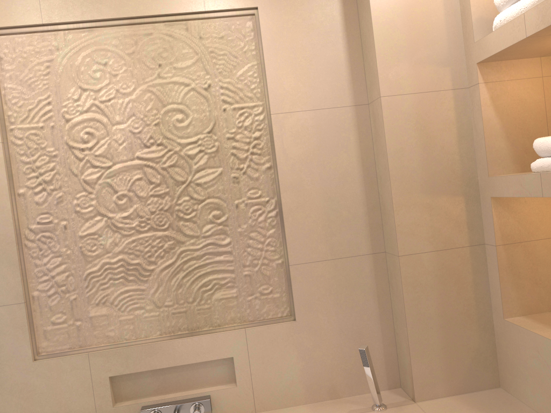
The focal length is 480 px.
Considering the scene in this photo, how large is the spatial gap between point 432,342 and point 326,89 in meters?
1.13

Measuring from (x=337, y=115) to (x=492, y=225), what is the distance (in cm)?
76

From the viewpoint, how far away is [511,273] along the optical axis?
6.19 ft

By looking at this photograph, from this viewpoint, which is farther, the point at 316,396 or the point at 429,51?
the point at 316,396

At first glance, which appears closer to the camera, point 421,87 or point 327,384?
point 421,87

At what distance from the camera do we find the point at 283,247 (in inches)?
79.7

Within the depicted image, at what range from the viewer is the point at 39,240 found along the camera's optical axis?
6.30 feet

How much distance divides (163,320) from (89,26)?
1.23 metres

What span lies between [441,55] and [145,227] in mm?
1391

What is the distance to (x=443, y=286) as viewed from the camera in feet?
6.36

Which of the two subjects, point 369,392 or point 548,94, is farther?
point 369,392

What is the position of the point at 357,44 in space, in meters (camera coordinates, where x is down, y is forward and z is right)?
(-0.69, 2.03, 0.35)

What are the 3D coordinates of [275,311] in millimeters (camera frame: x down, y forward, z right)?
(449, 2037, 1)

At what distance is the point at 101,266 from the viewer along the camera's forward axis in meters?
1.95

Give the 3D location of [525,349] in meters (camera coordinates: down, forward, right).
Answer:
(0.53, 1.77, 0.93)

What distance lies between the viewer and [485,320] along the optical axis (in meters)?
1.96

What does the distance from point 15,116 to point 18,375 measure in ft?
3.37

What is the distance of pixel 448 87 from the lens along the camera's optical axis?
6.31 feet

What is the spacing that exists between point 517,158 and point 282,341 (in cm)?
120

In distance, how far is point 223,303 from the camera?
2.01 metres

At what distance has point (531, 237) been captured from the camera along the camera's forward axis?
6.21ft
